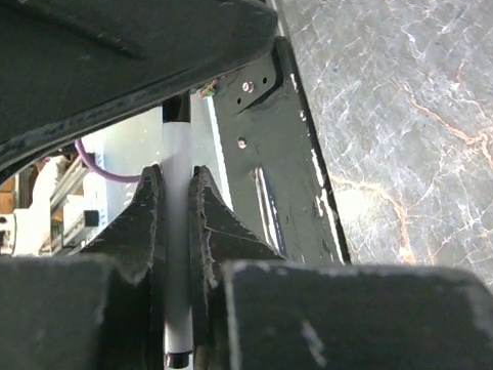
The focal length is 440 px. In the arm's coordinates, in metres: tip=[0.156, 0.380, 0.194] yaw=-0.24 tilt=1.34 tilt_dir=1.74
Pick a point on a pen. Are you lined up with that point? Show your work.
Pen: at (176, 148)
Where the gripper would land if lowered straight down: (470, 194)
Error right in the picture ≈ 0.022 m (as if seen from straight overhead; perspective puts the point's pixel left of the landing spot)
Error up in the picture ≈ 0.004 m
Picture right, in the arm's axes = (cos(yaw), sin(yaw)) = (cos(-0.24), sin(-0.24)) = (0.971, -0.238)
Picture up, in the arm's axes = (-sin(yaw), cos(yaw)) = (0.238, 0.971)
Move = error right × picture right + error up × picture up = 0.022 × (0.971, -0.238) + 0.004 × (0.238, 0.971) = (0.022, -0.001) m
Target = tip + move = (0.156, 0.380) + (0.022, -0.001) = (0.178, 0.379) m
Length of the move = √(0.022² + (-0.001)²) = 0.022 m
Lined up (within 0.02 m)? 0.022 ≥ 0.02, so no
